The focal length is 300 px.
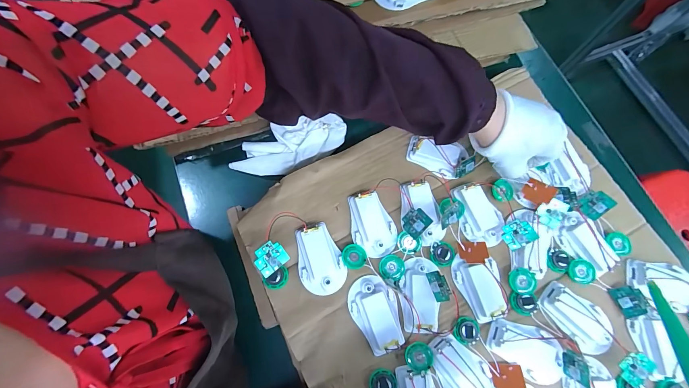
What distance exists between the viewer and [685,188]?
26.74 inches

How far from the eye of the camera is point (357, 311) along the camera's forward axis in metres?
0.327

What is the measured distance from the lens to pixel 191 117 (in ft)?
0.715

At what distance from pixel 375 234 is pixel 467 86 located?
184 millimetres

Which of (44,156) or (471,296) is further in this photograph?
(471,296)

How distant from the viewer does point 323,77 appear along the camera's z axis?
0.239m

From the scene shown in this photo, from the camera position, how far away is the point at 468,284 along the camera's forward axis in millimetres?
341

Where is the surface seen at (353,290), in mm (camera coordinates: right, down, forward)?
(10, 108, 337)

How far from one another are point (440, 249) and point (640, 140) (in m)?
1.303

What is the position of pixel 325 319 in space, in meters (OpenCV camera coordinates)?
(-0.021, 0.140, 0.336)

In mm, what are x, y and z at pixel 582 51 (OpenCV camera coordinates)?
(929, -556, 1170)

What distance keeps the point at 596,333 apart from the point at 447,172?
0.233 metres

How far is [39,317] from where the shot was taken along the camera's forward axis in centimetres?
15.0

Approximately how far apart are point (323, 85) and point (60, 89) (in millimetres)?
160

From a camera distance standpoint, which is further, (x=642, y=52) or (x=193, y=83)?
(x=642, y=52)

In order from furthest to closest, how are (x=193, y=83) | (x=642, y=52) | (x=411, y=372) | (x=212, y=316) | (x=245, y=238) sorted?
(x=642, y=52)
(x=245, y=238)
(x=411, y=372)
(x=212, y=316)
(x=193, y=83)

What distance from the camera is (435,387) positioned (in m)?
0.314

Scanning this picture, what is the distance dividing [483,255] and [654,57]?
1.678m

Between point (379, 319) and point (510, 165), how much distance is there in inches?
8.64

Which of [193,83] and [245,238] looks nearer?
[193,83]

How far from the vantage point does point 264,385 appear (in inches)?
13.30

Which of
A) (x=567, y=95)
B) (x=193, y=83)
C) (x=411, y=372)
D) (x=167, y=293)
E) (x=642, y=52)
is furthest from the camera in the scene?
(x=642, y=52)

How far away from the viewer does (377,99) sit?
0.257 meters
